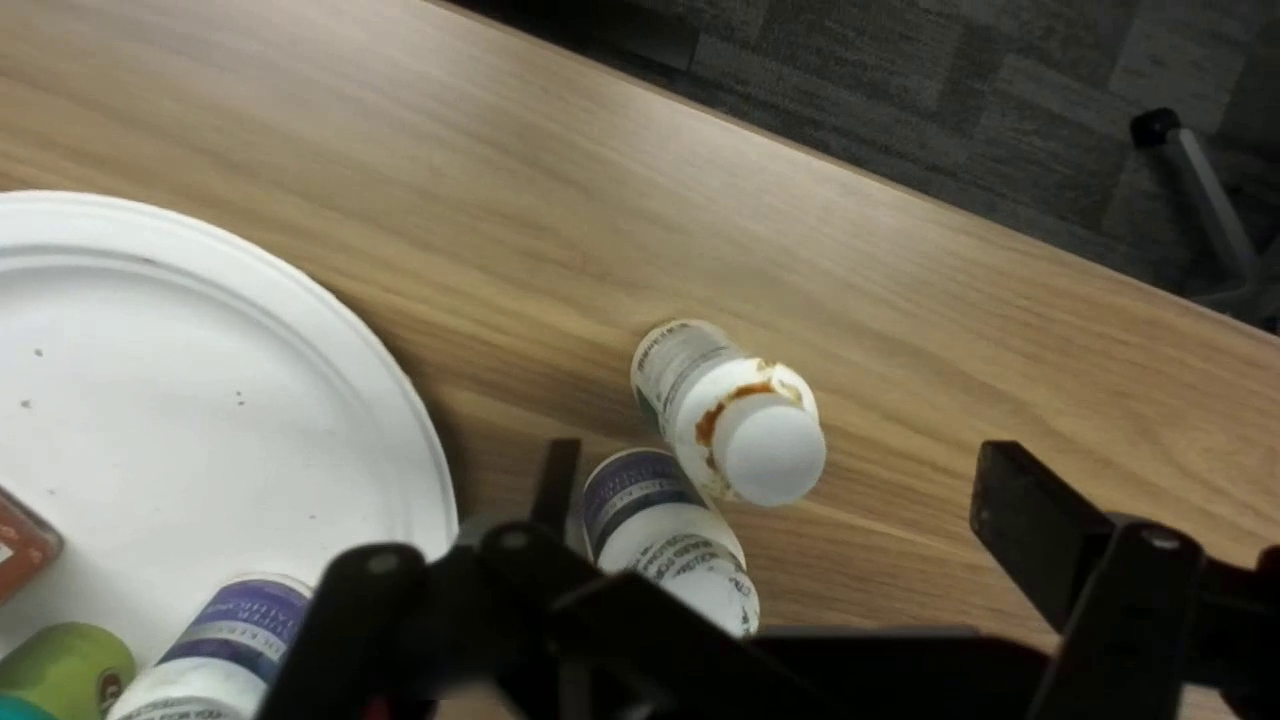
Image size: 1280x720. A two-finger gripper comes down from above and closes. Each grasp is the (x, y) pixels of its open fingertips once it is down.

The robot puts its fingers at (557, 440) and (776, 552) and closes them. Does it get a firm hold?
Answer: No

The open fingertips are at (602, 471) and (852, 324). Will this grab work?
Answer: Yes

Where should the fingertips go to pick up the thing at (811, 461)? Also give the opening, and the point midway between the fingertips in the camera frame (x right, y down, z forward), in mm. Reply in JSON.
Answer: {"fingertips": [[623, 354], [841, 453]], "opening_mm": 74, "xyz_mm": [28, 12, 214]}

